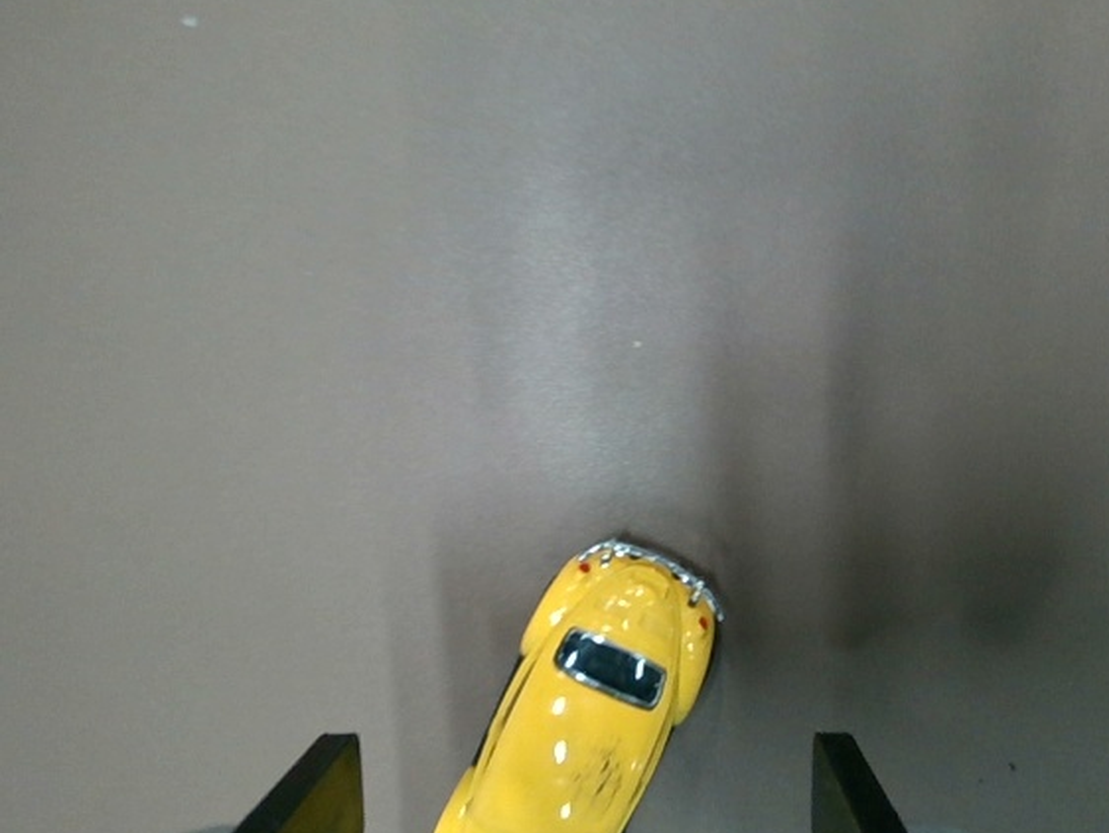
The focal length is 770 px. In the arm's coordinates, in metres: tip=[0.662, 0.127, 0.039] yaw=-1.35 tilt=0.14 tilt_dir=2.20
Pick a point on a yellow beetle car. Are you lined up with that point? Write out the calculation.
Yellow beetle car: at (620, 632)
Spot straight below the gripper: (592, 740)
Offset right in the image: about 0.006 m
Offset up in the image: about 0.021 m
Image right, in the arm's axes = (cos(yaw), sin(yaw)) = (cos(-1.35), sin(-1.35)) = (0.219, -0.976)
Image up, in the arm's axes = (-sin(yaw), cos(yaw)) = (0.976, 0.219)
Move = offset right * image right + offset up * image up = 0.006 * (0.219, -0.976) + 0.021 * (0.976, 0.219) = (0.022, -0.001) m
Target = tip + move = (0.662, 0.127) + (0.022, -0.001) = (0.684, 0.126) m
Distance to move = sqrt(0.022^2 + (-0.001)^2) = 0.022 m
Lined up (within 0.02 m)? 0.022 >= 0.02, so no
